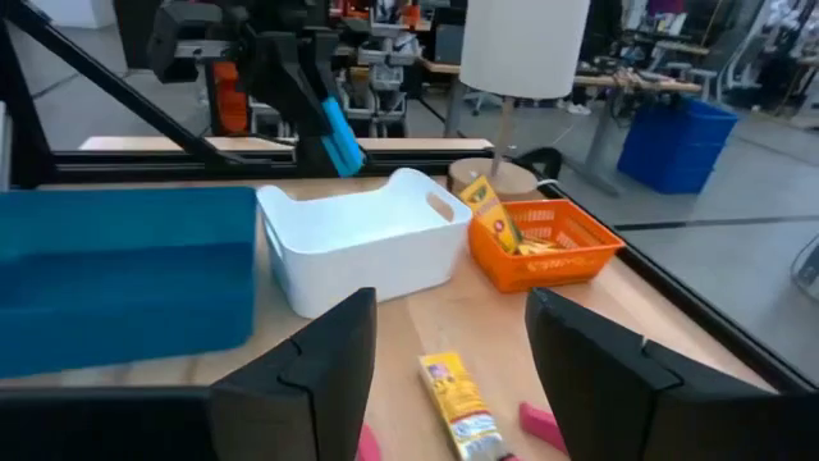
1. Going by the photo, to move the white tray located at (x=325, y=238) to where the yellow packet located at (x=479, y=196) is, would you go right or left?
Right
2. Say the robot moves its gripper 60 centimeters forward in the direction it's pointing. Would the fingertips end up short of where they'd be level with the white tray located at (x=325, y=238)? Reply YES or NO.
NO
